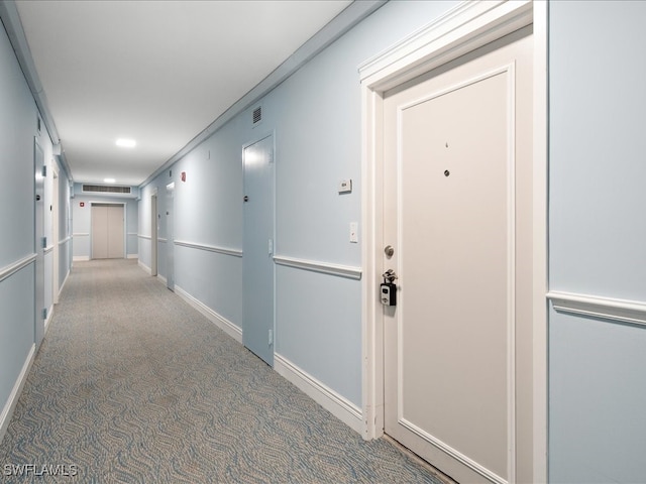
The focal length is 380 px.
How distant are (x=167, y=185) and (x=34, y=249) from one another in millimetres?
4542

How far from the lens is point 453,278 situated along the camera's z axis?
182 cm

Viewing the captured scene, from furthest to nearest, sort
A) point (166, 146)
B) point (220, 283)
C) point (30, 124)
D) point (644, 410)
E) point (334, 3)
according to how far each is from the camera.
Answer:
point (166, 146) > point (220, 283) > point (30, 124) > point (334, 3) > point (644, 410)

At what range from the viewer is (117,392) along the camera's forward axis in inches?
111

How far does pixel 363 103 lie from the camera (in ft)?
7.18

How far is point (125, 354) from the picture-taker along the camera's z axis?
145 inches

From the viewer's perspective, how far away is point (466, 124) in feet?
5.70

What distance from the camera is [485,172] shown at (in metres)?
1.67

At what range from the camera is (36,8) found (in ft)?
7.48

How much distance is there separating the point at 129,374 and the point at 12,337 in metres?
0.90

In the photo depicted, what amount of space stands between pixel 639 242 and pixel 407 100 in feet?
4.24

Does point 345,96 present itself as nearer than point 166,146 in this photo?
Yes

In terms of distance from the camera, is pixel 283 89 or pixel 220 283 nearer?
pixel 283 89

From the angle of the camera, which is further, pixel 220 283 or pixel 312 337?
pixel 220 283

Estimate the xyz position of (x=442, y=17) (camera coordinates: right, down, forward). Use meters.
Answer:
(0.54, -1.01, 1.70)

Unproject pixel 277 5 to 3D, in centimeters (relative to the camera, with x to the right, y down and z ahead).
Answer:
(-27, -141, 225)

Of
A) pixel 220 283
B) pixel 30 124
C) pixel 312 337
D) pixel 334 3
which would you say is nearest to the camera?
pixel 334 3

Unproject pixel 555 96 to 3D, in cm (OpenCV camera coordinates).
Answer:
(81, -51, 131)

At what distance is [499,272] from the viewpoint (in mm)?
1627

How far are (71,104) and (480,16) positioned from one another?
4.30 meters

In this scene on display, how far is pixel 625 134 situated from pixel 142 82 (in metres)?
3.64

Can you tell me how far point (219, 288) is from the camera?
4824 mm

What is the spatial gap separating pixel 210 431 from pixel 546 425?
1.82m
